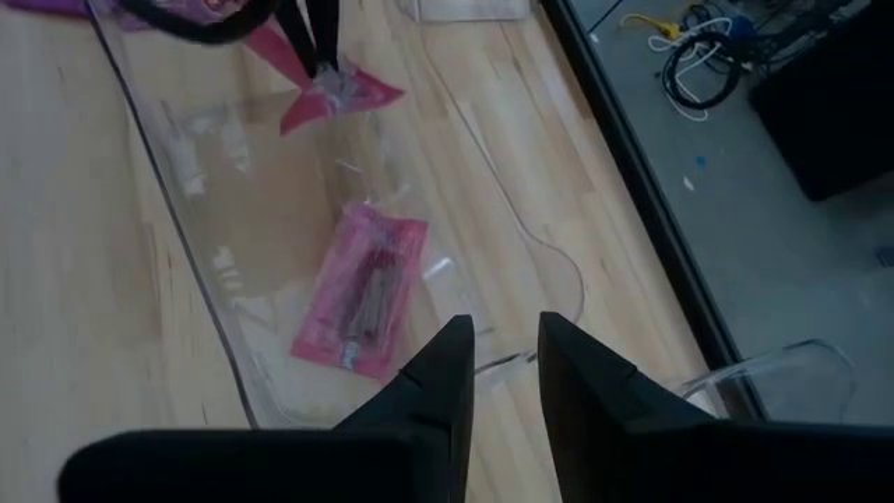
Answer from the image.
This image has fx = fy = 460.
Operator: wrist camera: gripper needs up or down to point at the red packet near (x=349, y=333)?
Robot: Down, toward the red packet near (x=349, y=333).
Operator: In this wrist-cam shot, is the red packet near (x=349, y=333) on the left or the right side of the fingers?
Robot: My answer: left.
